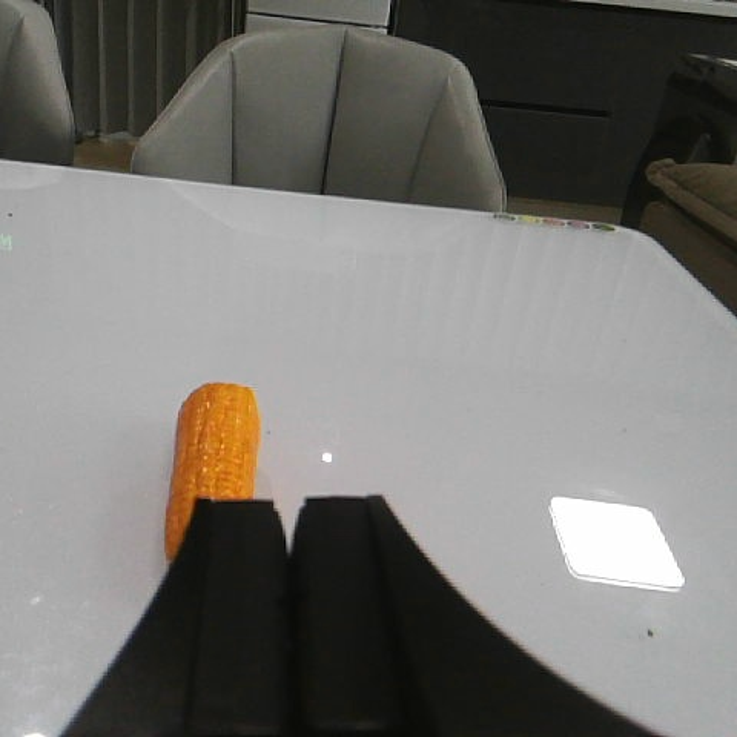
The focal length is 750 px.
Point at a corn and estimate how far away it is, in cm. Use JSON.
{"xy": [215, 453], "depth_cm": 35.3}
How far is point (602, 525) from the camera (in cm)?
39.6
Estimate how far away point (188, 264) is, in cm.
66.1
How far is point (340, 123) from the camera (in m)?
1.024
